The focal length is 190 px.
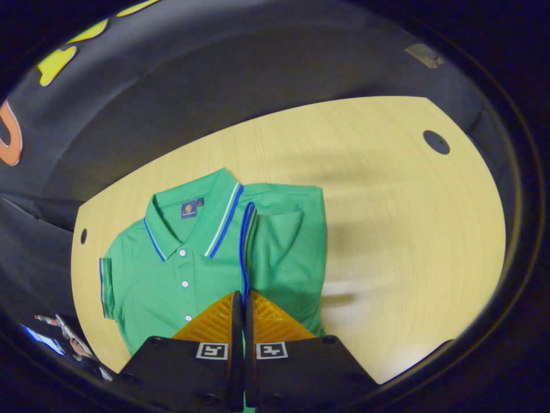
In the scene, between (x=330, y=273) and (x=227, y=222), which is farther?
(x=227, y=222)

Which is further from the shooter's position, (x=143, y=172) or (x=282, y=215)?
(x=143, y=172)

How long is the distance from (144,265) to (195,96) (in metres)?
0.311

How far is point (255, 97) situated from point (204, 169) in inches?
6.25

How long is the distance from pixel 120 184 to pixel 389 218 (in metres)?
0.532

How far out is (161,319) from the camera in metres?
0.173

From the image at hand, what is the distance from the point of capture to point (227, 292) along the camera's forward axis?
0.171 m

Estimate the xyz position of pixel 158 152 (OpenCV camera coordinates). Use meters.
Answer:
(-0.235, -0.132, 0.310)

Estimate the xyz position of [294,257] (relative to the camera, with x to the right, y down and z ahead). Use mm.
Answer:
(21, 57, 179)

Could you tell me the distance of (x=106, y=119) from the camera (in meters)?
0.177

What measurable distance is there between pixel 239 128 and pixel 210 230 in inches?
8.07

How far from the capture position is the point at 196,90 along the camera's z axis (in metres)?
0.204

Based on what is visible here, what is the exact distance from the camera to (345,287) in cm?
15.4

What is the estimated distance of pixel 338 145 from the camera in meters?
0.227

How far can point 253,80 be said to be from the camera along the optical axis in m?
0.211

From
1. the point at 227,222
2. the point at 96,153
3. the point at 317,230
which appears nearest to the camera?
the point at 317,230

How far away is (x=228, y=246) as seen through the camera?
7.62 inches

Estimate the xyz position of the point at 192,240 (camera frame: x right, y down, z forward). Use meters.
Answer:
(-0.101, 0.047, 0.208)

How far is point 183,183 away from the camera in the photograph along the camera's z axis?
0.270 metres

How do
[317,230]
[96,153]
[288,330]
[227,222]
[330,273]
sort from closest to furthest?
[288,330] → [330,273] → [317,230] → [227,222] → [96,153]

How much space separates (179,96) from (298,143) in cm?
19.9

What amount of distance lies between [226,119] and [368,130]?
232 mm
